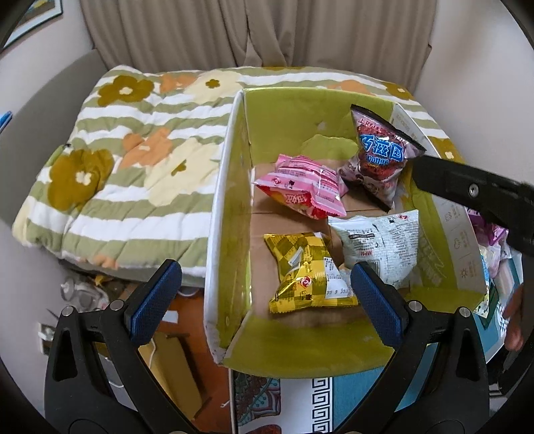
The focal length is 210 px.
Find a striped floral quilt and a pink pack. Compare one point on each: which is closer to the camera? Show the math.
Striped floral quilt: pixel (121, 199), depth ≈ 52.7 cm
Pink pack: pixel (303, 184), depth ≈ 24.1 cm
Depths: 24.1 < 52.7
Closer to the camera: pink pack
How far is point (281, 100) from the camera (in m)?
0.266
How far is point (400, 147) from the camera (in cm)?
22.1
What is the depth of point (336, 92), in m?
0.260
